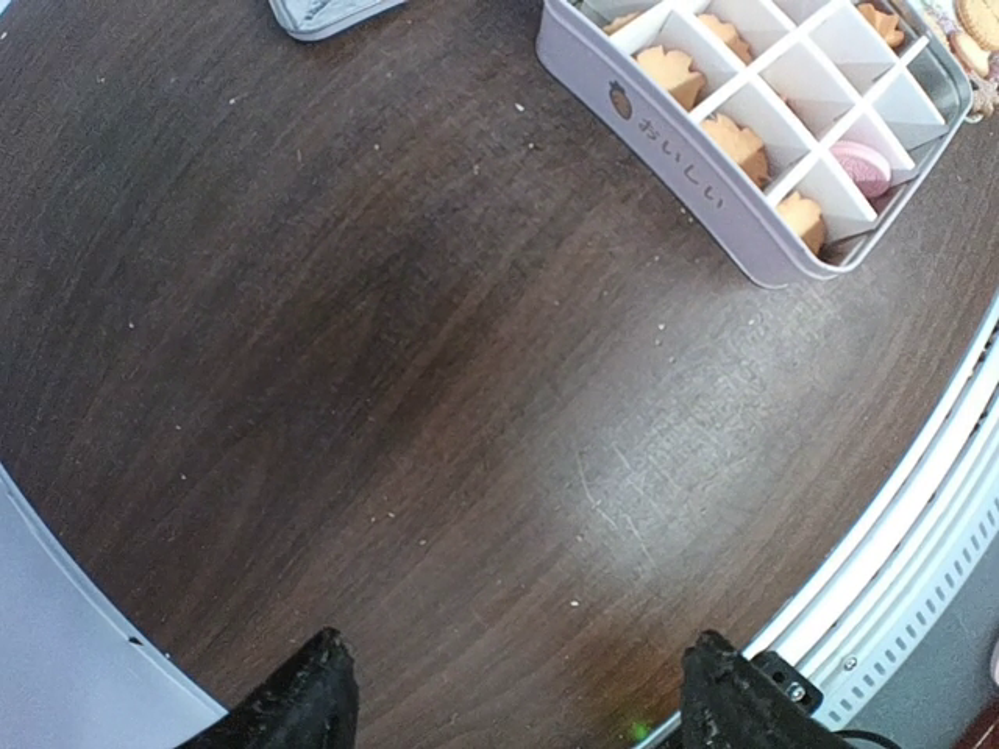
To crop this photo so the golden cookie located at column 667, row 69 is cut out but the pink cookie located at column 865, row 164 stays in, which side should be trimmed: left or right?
left
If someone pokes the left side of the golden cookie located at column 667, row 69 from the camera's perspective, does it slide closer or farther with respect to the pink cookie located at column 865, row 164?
closer
